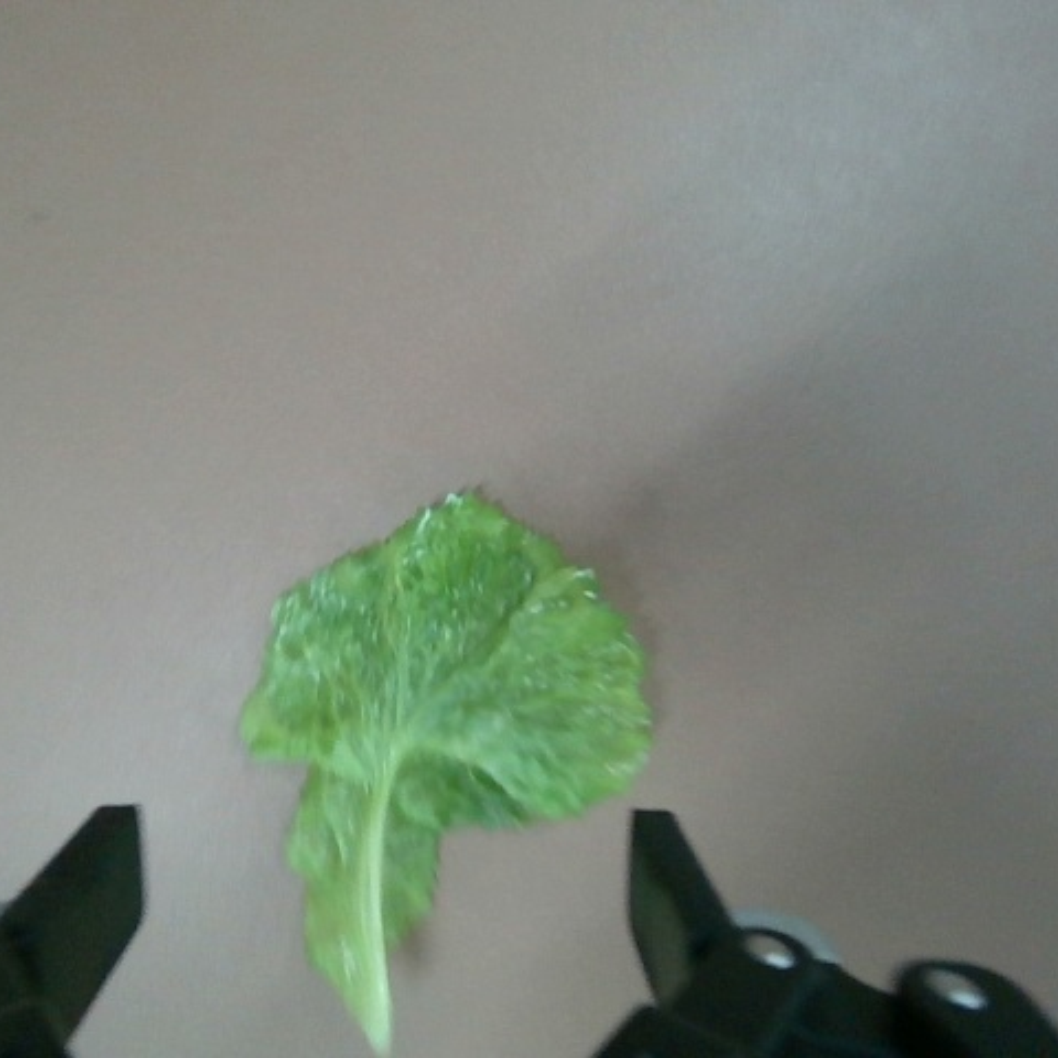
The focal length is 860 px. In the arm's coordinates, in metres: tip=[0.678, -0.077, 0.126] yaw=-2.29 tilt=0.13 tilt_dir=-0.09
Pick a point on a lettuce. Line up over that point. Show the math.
Lettuce: at (455, 673)
Going straight down, the gripper lands at: (433, 737)
Error right in the picture: about 0.007 m
Error up in the picture: about 0.019 m
Picture right, in the arm's axes = (cos(yaw), sin(yaw)) = (cos(-2.29), sin(-2.29)) = (-0.659, -0.752)
Picture up, in the arm's axes = (-sin(yaw), cos(yaw)) = (0.752, -0.659)
Move = error right * picture right + error up * picture up = 0.007 * (-0.659, -0.752) + 0.019 * (0.752, -0.659) = (0.010, -0.018) m
New position = tip + move = (0.678, -0.077) + (0.010, -0.018) = (0.688, -0.095) m
Distance to move = sqrt(0.010^2 + (-0.018)^2) = 0.021 m
Lined up before moving (within 0.02 m)? 0.021 >= 0.02, so no
